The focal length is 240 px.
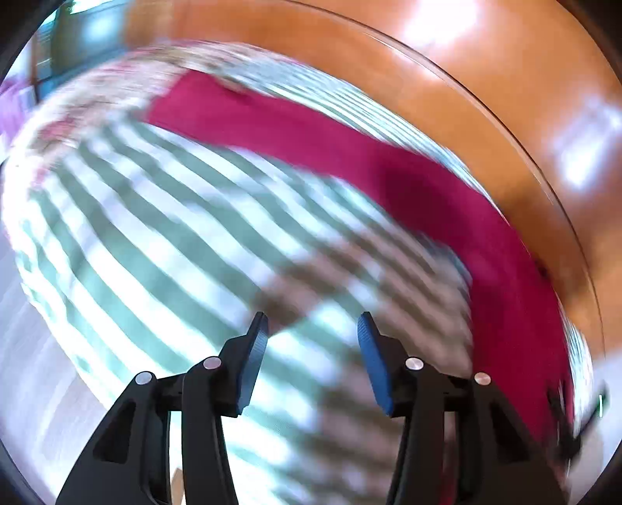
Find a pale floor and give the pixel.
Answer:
(34, 369)

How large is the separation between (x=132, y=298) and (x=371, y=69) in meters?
0.57

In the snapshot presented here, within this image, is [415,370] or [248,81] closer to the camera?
[415,370]

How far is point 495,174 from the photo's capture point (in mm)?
402

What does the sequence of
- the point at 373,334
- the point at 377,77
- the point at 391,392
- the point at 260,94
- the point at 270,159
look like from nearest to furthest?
the point at 391,392 → the point at 373,334 → the point at 270,159 → the point at 260,94 → the point at 377,77

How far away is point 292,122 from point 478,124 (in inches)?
17.04

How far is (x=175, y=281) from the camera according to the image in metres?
0.11

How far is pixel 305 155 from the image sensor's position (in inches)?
8.14

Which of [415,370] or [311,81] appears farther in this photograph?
[311,81]

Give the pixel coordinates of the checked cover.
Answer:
(155, 253)

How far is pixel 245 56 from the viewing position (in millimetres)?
294

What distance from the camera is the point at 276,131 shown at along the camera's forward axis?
208 mm

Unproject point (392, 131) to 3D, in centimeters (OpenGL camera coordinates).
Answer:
(13.4, 20.1, -32.9)

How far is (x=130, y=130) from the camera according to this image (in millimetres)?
148

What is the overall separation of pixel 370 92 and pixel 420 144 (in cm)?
21.9

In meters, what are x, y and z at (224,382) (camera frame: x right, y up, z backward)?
(-0.027, -0.041, -0.065)

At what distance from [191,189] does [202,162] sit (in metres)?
0.03

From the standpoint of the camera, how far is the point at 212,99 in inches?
7.75

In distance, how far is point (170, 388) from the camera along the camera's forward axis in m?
0.06
